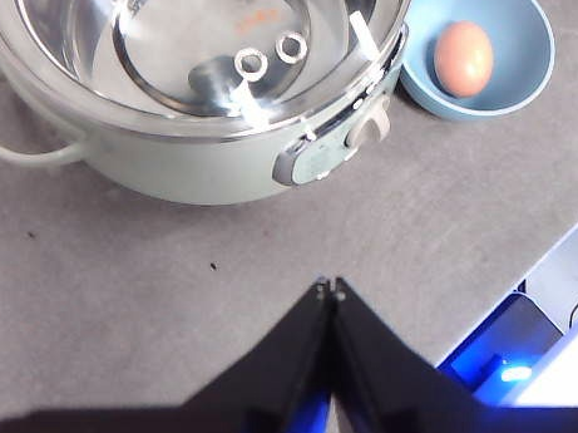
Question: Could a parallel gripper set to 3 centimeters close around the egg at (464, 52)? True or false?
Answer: False

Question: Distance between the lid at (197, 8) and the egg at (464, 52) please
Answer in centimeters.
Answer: That's roughly 19.8 centimeters.

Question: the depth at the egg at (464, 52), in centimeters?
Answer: 42.4 centimeters from the camera.

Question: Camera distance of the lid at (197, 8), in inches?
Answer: 16.2 inches.

